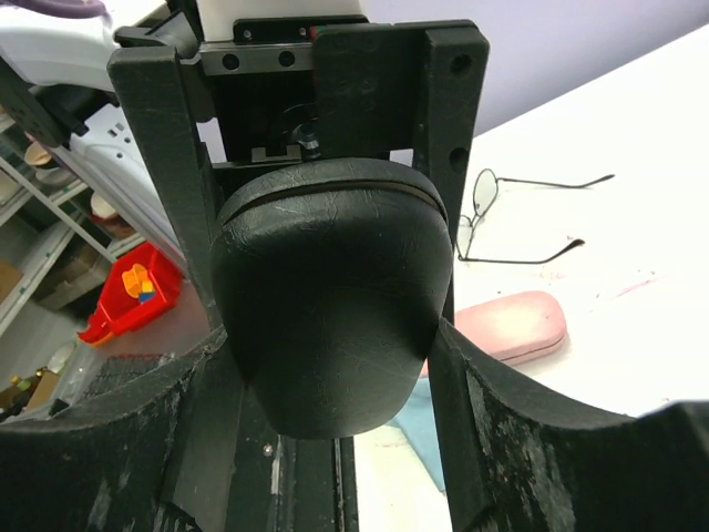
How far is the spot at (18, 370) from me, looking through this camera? That's 213 centimeters.
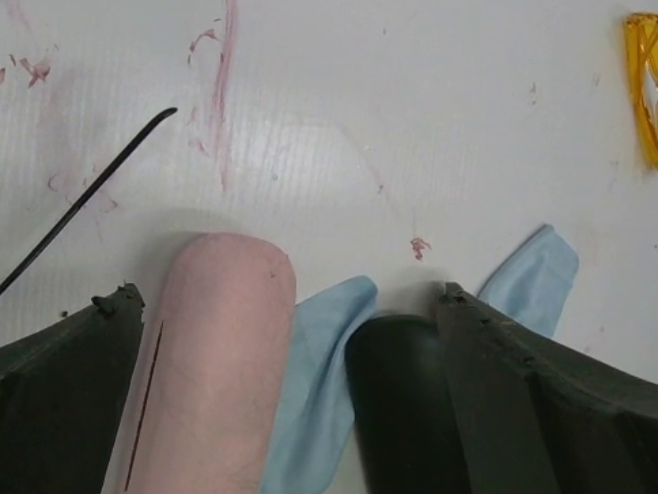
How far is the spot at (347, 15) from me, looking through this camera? That's 29 centimeters.
